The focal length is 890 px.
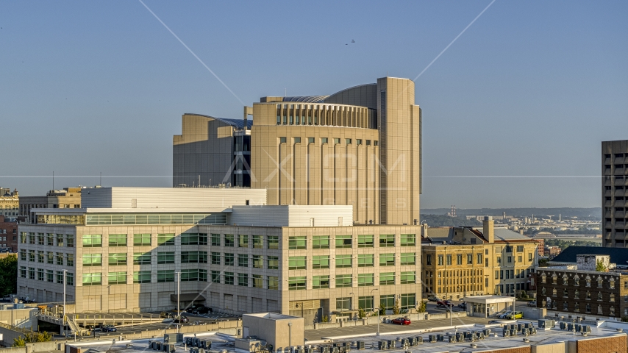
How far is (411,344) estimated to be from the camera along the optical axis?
79875 millimetres

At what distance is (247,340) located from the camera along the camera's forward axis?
77.7m

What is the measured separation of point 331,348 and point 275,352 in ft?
16.8

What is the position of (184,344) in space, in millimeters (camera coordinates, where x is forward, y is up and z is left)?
(79688, -14988, 11577)

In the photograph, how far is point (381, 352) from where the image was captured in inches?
3012

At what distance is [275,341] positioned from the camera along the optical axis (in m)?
77.8

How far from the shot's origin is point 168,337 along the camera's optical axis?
3142 inches

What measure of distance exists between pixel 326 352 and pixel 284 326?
5.84 metres

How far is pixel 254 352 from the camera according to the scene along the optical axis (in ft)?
245

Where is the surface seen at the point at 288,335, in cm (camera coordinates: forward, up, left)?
(7825, -1394, 222)

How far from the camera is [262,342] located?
256 feet

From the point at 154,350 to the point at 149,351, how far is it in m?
0.76

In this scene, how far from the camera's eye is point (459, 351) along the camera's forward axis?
251 feet

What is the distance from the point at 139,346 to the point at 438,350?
26501mm

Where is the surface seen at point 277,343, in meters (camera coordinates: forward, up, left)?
(77.81, -14.51, 3.17)

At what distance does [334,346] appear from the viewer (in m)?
76.8
